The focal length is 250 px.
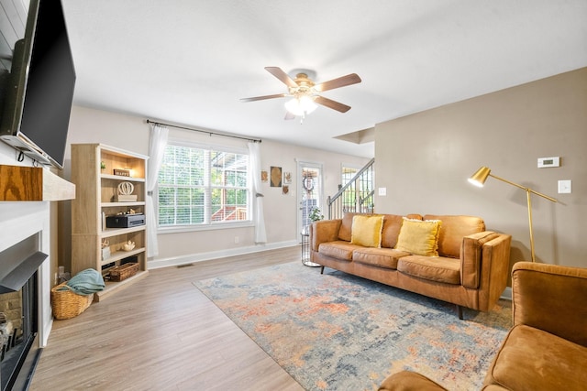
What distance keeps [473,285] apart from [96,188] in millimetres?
3963

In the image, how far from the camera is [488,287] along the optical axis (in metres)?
2.10

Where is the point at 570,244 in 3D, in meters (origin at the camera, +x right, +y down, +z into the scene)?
(2.74, 0.49, 2.44)

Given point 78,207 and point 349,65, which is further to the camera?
point 78,207

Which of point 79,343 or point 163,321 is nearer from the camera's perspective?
point 79,343

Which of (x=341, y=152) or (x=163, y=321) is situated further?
(x=341, y=152)

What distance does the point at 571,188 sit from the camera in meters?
2.44

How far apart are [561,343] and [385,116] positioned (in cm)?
326

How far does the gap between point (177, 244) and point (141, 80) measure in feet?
8.44

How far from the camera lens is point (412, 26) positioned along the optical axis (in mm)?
1783

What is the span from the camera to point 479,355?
68.4 inches

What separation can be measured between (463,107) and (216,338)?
376cm

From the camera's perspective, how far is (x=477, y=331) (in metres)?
2.06

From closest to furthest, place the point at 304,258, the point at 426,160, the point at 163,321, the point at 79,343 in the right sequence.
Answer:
the point at 79,343 < the point at 163,321 < the point at 426,160 < the point at 304,258

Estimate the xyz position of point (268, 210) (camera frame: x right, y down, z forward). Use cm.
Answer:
(-54, 31, 529)

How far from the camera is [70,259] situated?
10.0 ft

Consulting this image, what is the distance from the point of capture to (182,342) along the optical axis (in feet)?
6.33

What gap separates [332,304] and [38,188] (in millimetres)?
2446

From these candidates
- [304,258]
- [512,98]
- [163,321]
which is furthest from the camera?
[304,258]

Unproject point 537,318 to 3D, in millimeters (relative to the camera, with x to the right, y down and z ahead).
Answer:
(1265, 636, 1282)

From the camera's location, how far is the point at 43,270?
190cm

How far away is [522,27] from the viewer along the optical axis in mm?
1787

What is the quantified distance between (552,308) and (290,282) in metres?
2.44
